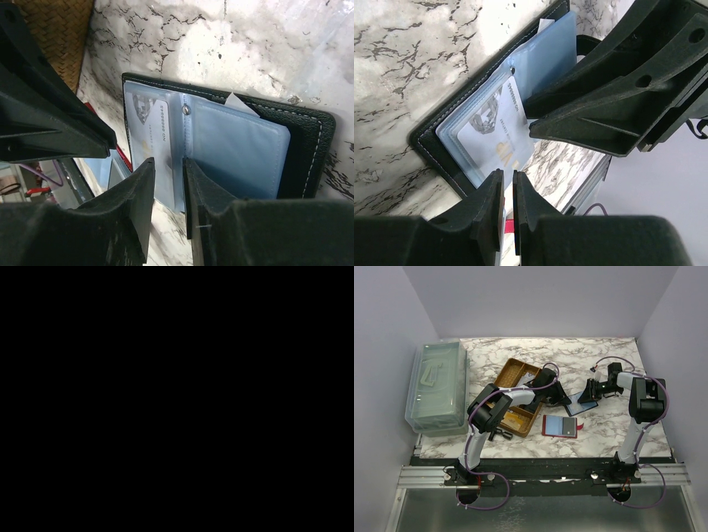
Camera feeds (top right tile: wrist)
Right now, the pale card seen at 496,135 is 3.0 cm from the gripper tips.
